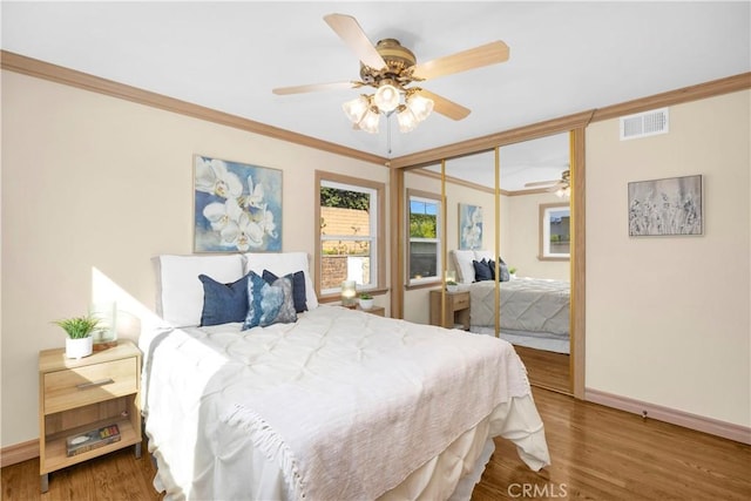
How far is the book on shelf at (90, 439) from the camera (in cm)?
204.1
